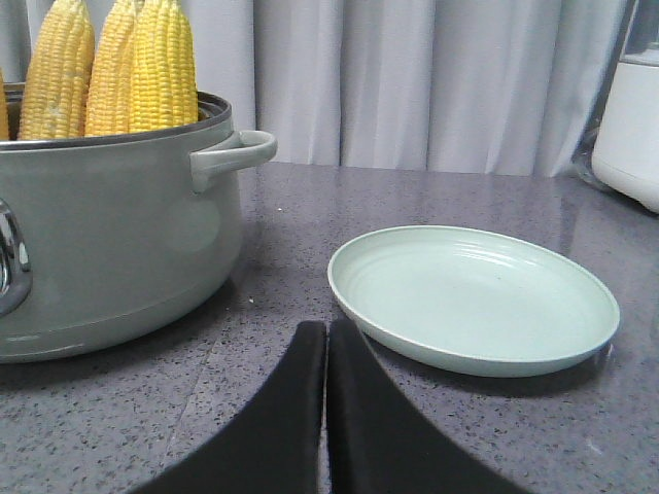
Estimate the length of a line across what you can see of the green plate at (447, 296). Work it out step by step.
Actual size ≈ 18.6 cm
Edges: (328, 273), (614, 330)
Size in the image = √((614 − 328)² + (330 − 273)²) = 292 px
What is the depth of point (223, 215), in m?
0.341
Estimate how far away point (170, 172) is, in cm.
28.7
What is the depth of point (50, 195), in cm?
25.1
